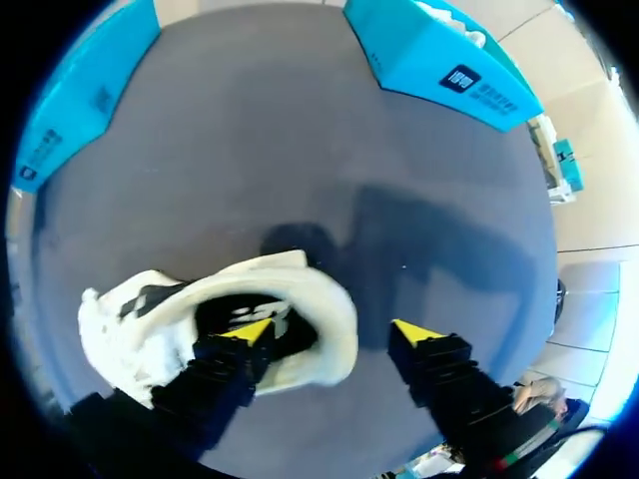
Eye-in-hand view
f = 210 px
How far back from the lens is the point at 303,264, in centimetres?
approximately 18.5 cm

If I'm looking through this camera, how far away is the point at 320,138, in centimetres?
approximately 20.3 cm

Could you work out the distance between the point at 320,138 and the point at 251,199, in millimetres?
approximately 97 mm

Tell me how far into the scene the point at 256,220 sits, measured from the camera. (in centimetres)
approximately 18.3 cm

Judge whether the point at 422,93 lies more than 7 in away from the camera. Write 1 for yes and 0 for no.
1

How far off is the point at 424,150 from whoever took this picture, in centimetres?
approximately 24.0 cm

